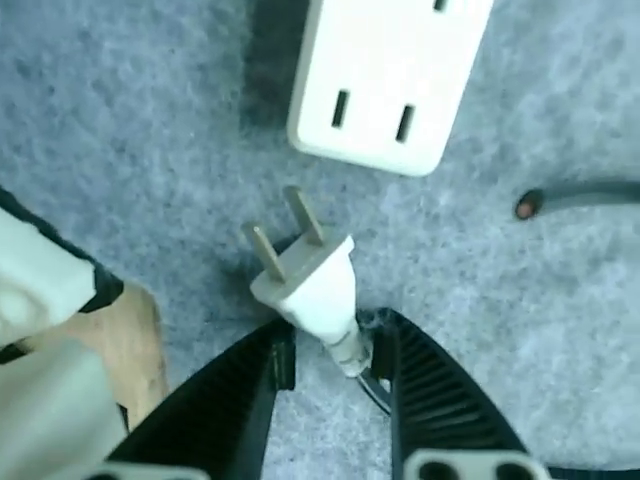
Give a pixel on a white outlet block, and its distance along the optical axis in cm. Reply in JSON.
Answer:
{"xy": [389, 81], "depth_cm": 7.6}

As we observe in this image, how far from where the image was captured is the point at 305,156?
10.0cm

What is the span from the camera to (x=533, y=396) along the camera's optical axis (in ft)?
0.418

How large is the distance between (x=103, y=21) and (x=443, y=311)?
0.328ft

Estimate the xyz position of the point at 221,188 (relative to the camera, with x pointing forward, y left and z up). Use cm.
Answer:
(10.4, 2.5, 1.2)

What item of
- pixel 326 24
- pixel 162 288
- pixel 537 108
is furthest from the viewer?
pixel 162 288

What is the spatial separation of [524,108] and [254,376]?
80 millimetres

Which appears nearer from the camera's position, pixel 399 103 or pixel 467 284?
pixel 399 103

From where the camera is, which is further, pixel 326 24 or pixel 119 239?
pixel 119 239

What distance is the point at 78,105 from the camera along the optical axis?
3.83 inches

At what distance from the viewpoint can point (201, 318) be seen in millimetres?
120

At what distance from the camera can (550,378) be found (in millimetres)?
124

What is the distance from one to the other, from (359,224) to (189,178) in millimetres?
41

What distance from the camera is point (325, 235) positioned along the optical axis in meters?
0.103

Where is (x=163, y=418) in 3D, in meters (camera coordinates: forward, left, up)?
(0.087, 0.032, -0.034)

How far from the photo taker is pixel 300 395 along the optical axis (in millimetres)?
131

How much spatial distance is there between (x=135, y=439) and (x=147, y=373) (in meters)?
0.051

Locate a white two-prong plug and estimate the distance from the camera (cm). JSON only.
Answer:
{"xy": [305, 286], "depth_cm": 9.5}

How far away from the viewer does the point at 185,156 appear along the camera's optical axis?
101 mm
